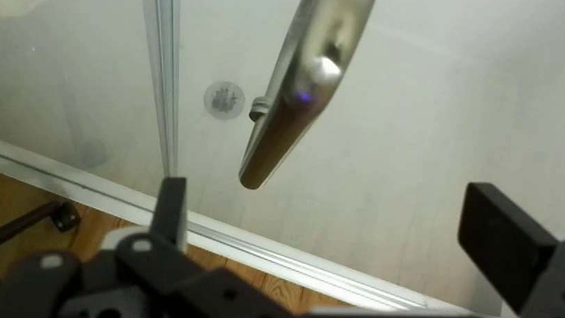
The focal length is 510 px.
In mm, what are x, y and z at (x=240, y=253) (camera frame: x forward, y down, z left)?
(1210, 224, 102)

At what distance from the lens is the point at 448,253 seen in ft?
4.290

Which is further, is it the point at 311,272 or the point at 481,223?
the point at 311,272

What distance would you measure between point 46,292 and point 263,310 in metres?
0.042

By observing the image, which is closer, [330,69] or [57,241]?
[330,69]

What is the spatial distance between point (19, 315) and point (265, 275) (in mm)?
1167

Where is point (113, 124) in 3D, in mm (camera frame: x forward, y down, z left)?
(1229, -87, 421)

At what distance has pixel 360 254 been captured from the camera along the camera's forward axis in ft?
4.185

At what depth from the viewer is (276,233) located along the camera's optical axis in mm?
1240

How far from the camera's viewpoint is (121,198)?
3.924ft

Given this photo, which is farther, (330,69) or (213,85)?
(213,85)

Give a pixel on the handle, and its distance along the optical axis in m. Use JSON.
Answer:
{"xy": [318, 51], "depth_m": 0.169}

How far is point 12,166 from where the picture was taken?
1170mm

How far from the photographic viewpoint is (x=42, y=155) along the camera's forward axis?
1196 millimetres

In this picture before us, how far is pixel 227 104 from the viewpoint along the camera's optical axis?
1.309 meters

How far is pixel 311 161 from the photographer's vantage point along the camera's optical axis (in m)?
1.310

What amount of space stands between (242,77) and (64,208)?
55.2 cm

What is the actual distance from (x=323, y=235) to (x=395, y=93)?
430 millimetres
